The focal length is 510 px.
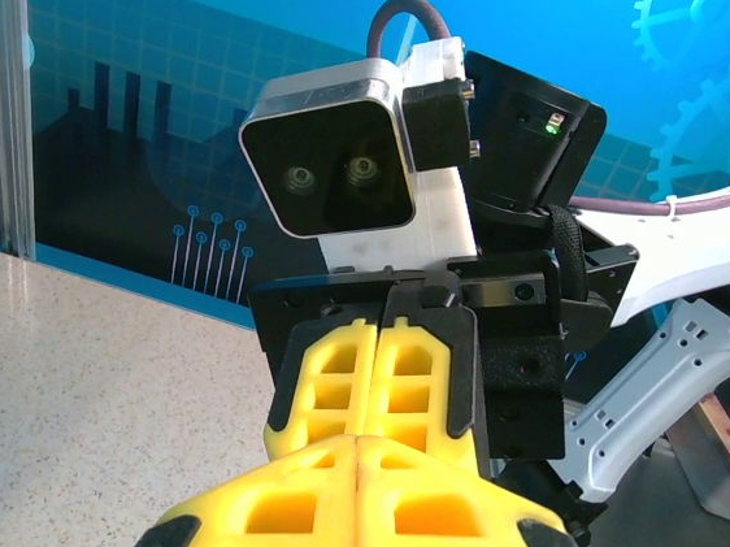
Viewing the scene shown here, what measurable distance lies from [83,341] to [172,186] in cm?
24.9

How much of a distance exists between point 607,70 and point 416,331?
62.0 cm

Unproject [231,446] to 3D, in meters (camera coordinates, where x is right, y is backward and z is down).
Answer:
(-0.151, -0.568, 0.196)

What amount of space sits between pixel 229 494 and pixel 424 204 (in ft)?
0.378

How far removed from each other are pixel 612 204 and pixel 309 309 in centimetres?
23.2

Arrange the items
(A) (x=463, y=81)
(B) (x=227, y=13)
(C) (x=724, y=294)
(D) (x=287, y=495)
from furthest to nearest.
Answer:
1. (B) (x=227, y=13)
2. (C) (x=724, y=294)
3. (A) (x=463, y=81)
4. (D) (x=287, y=495)

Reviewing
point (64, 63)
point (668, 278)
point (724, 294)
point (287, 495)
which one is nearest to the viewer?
point (287, 495)

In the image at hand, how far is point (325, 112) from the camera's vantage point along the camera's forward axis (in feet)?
0.419

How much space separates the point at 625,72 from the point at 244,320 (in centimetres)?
61.8

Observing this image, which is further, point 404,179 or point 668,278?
point 668,278

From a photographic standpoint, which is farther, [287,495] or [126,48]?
[126,48]

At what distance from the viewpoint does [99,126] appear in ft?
2.304

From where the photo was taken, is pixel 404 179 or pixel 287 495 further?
pixel 404 179

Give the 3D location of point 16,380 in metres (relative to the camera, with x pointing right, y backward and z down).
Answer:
(-0.395, -0.555, 0.121)

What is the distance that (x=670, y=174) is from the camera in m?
0.669

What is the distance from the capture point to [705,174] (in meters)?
0.664

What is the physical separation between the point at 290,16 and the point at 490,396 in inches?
23.07

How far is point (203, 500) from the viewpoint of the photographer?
0.217ft

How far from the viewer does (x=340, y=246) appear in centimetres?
17.7

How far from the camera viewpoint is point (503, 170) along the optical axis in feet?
0.700

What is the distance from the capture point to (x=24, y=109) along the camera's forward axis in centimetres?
68.7

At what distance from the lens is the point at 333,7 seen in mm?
605

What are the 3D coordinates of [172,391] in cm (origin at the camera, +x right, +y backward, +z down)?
(-23.6, -60.9, 14.5)
